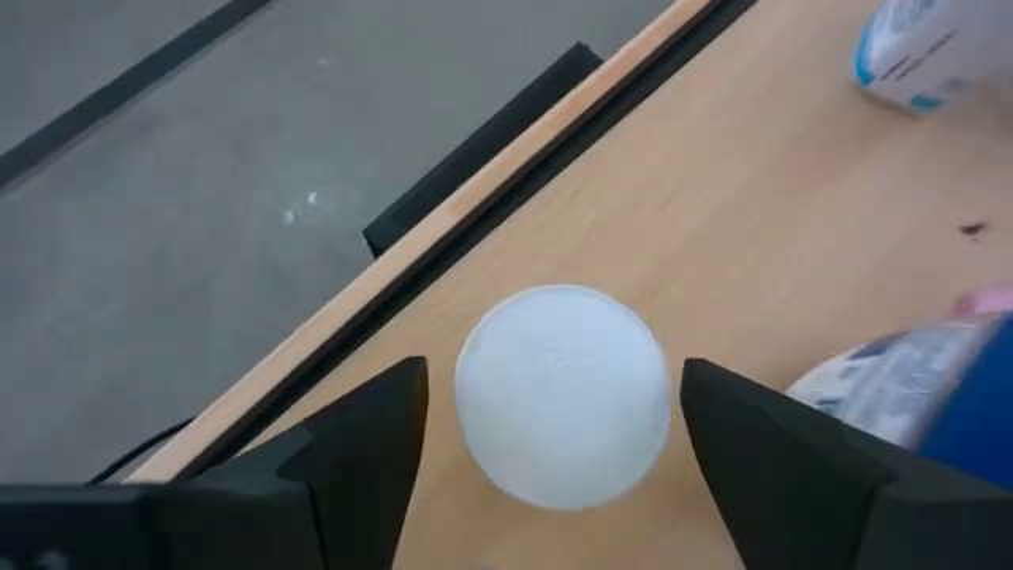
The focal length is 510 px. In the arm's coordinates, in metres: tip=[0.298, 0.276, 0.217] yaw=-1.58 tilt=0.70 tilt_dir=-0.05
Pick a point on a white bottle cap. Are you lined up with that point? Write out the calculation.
White bottle cap: at (564, 393)
Going straight down, the gripper lands at: (558, 379)
Offset right in the picture: about 0.000 m
Offset up in the picture: about -0.004 m
Picture right, in the arm's axes = (cos(yaw), sin(yaw)) = (cos(-1.58), sin(-1.58)) = (-0.009, -1.000)
Picture up, in the arm's axes = (-sin(yaw), cos(yaw)) = (1.000, -0.009)
Move = offset right * picture right + offset up * picture up = 0.000 * (-0.009, -1.000) + (-0.004) * (1.000, -0.009) = (-0.004, 0.000) m
Target = tip + move = (0.298, 0.276) + (-0.004, 0.000) = (0.294, 0.276) m
Distance to move = sqrt((-0.004)^2 + 0.000^2) = 0.004 m
Lined up (within 0.02 m)? 0.004 < 0.02, so yes
